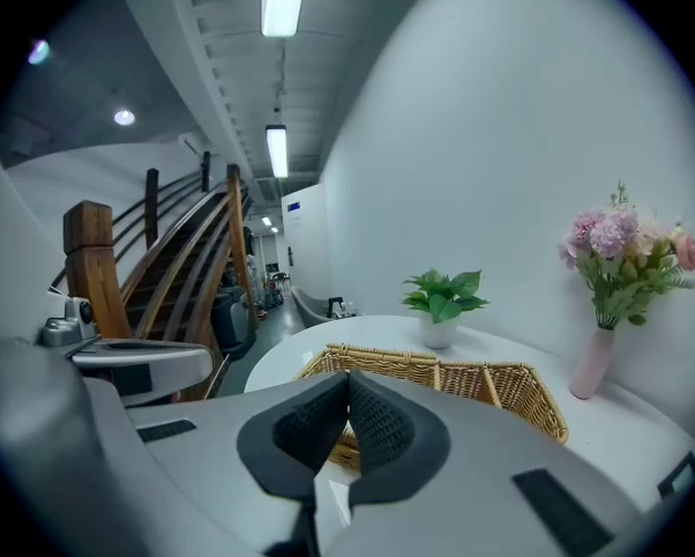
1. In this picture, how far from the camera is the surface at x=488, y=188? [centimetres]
37.4 centimetres
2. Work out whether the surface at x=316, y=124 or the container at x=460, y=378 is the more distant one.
the surface at x=316, y=124
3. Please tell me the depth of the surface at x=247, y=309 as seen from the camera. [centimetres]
197.1 centimetres
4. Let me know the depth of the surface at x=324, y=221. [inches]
104.3 inches
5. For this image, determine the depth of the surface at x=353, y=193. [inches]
55.0 inches
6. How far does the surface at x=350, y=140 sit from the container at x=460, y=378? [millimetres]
1759 millimetres
